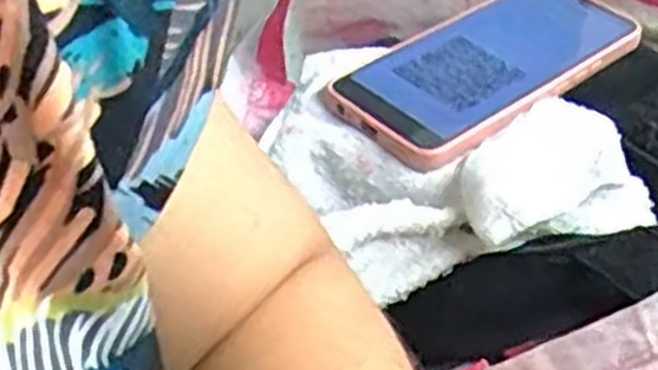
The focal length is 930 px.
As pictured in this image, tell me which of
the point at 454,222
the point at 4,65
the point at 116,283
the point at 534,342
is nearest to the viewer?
the point at 4,65

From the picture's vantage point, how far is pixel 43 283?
9.17 inches

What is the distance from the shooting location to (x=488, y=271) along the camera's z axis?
395 millimetres

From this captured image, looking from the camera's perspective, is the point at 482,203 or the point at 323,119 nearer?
the point at 482,203

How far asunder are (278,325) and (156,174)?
6.1 cm

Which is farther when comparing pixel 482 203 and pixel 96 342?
pixel 482 203

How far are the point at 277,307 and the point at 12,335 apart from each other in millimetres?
83

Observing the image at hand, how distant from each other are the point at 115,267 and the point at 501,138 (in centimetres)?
23.5

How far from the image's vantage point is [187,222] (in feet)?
0.92

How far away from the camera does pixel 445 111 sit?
1.455 ft

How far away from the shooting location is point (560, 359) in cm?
36.5

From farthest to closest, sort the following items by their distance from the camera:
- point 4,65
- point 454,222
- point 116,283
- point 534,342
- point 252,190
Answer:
point 454,222
point 534,342
point 252,190
point 116,283
point 4,65

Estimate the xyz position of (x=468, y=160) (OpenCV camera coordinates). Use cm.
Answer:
(6.2, -1.1, 41.0)

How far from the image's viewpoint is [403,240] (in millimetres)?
407

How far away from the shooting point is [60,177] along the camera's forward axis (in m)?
0.22

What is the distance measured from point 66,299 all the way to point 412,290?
194mm

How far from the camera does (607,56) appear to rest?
46.4 centimetres

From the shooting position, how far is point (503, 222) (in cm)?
37.7

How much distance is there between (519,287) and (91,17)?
224mm

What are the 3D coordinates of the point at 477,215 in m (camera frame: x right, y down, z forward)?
(0.063, 0.013, 0.386)

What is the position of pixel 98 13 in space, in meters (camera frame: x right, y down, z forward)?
(-0.054, -0.041, 0.229)

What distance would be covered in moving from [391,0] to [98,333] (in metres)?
0.40
